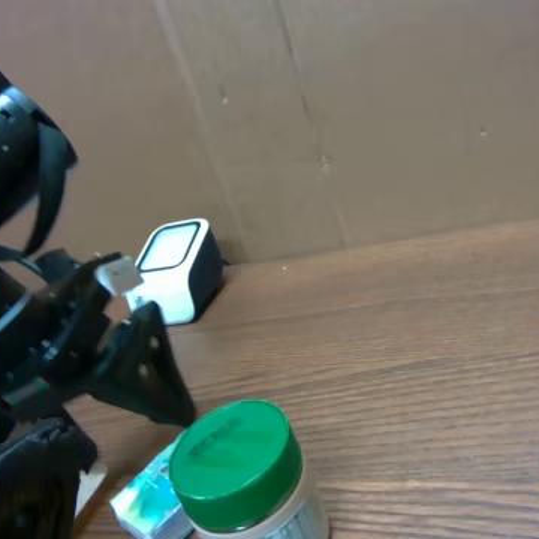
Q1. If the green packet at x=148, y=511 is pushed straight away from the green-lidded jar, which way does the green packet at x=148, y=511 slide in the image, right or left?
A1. left

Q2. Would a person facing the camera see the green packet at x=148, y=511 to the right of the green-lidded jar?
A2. yes

